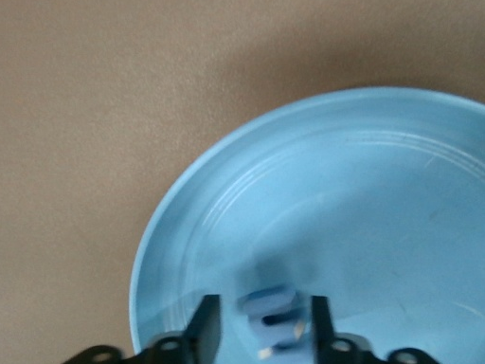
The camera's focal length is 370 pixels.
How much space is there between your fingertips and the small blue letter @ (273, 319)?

0.6 cm

